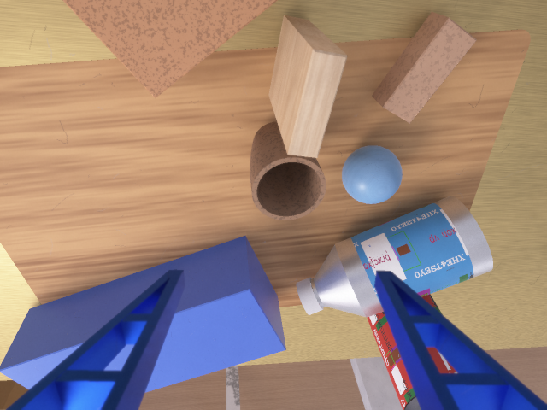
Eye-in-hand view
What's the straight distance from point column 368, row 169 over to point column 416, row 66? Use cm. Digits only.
6.9

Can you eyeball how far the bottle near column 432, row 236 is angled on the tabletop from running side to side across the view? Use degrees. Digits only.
25

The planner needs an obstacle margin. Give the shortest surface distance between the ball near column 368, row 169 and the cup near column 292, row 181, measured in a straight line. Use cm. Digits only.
2.8

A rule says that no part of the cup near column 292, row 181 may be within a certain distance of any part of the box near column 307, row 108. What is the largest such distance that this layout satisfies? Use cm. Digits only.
1.3

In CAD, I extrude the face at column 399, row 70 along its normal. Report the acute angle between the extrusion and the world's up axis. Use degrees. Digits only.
90

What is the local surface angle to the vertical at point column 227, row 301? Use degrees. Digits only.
88

